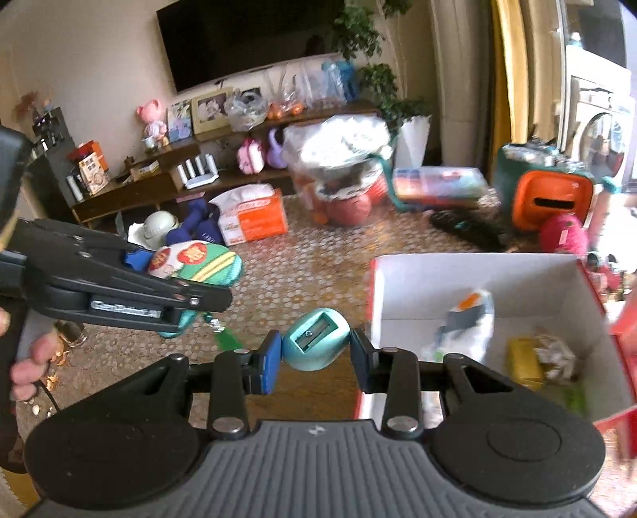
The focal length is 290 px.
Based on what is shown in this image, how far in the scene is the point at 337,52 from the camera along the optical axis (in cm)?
145.6

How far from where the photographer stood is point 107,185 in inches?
77.82

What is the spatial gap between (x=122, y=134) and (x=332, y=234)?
2.288 meters

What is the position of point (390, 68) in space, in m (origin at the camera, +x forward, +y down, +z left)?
(1.446, -1.164, -0.446)

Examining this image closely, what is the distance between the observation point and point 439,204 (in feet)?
1.854

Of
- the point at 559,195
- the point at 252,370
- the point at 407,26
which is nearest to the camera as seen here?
the point at 252,370

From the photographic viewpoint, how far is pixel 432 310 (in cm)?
36.9

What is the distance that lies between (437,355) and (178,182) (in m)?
2.018

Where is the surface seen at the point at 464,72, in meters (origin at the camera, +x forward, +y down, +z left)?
(1.195, -1.029, -0.795)

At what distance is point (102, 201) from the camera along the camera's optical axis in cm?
189.5

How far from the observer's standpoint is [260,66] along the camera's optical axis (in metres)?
1.565

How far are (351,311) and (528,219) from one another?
1.210 feet

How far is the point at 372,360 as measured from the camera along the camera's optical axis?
98 mm

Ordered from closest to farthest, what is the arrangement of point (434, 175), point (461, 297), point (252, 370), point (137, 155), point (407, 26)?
1. point (252, 370)
2. point (461, 297)
3. point (434, 175)
4. point (407, 26)
5. point (137, 155)

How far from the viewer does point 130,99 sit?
1.697 metres

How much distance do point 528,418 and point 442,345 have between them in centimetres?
24.7

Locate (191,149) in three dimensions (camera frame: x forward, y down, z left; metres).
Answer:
(1.814, -0.795, 0.846)

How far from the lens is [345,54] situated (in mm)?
1394

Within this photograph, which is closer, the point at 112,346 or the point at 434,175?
the point at 112,346

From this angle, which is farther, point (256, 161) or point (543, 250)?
point (256, 161)

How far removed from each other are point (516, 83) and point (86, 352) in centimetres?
182.8

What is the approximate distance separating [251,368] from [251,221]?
1.676ft

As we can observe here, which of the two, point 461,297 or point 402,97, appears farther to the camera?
point 402,97
